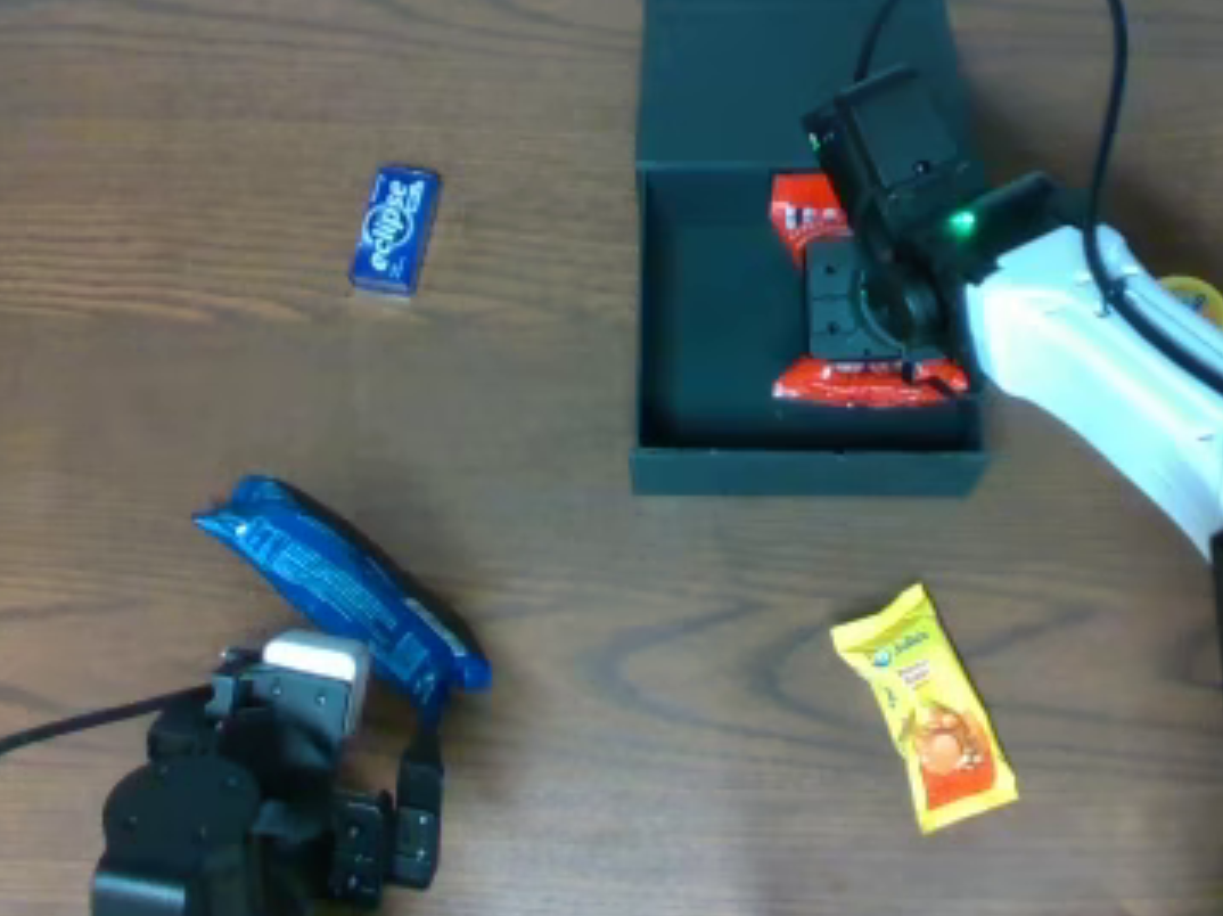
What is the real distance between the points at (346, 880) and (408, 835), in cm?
3.3
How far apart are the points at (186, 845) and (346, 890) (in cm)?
16.1
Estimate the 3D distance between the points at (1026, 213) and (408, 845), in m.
0.400
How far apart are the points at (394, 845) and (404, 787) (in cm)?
3.2
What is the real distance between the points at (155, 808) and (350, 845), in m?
0.135
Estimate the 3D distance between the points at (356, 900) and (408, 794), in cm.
5.5
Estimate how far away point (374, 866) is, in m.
0.708
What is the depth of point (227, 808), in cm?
59.1
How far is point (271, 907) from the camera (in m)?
0.653
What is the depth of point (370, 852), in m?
0.704
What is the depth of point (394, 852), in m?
0.731
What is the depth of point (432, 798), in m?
0.718
